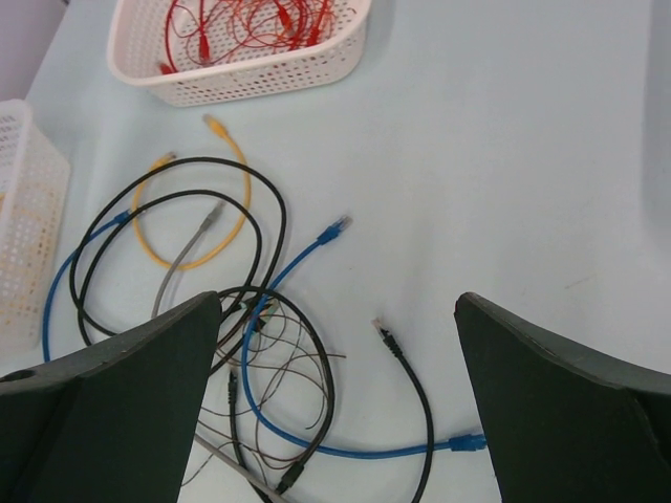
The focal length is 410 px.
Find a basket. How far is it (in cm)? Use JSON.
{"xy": [34, 170], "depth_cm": 51.7}
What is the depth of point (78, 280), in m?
0.54
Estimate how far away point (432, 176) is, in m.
0.46
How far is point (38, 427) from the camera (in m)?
0.06
